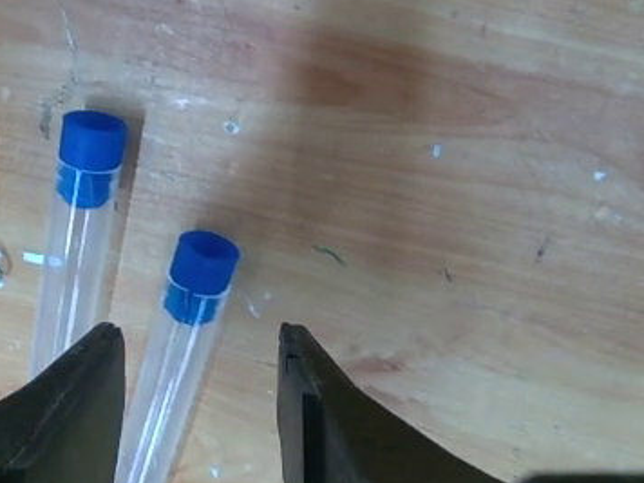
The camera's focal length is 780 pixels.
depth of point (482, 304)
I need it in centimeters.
16.1 centimeters
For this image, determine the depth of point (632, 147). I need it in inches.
5.8 inches
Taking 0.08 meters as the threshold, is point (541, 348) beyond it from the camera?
yes
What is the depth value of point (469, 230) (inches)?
6.1 inches
